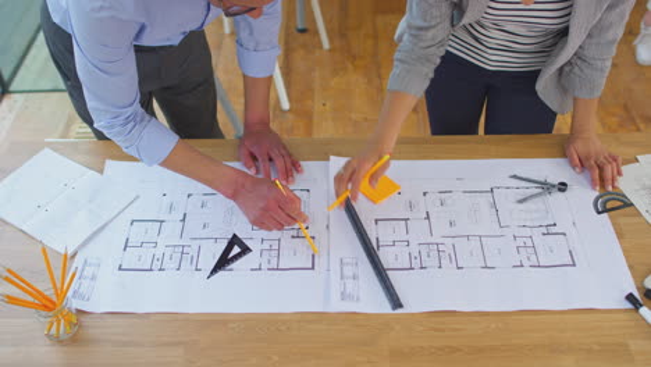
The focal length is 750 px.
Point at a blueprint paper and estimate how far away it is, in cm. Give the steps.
Position in the image: (480, 241)
Edges: (333, 238), (619, 246)
Apparent size = √((619 - 333)² + (246 - 238)²) = 286 px
Actual size ≈ 60.0 cm
Distance = focal length × actual size / apparent size = 750 × 60.0 / 286 = 157.3 cm
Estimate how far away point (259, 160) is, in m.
1.749
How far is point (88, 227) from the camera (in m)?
1.622
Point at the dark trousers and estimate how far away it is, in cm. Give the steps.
Position in the image: (490, 91)
Edges: (426, 91), (555, 113)
Apparent size = √((555 - 426)² + (113 - 91)²) = 131 px
Actual size ≈ 33.6 cm
Distance = focal length × actual size / apparent size = 750 × 33.6 / 131 = 192.4 cm
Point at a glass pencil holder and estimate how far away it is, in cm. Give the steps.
Position in the image: (59, 323)
Edges: (43, 328), (77, 317)
Apparent size = √((77 - 43)² + (328 - 317)²) = 36 px
Actual size ≈ 6.8 cm
Distance = focal length × actual size / apparent size = 750 × 6.8 / 36 = 141.7 cm
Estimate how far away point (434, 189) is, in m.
1.685
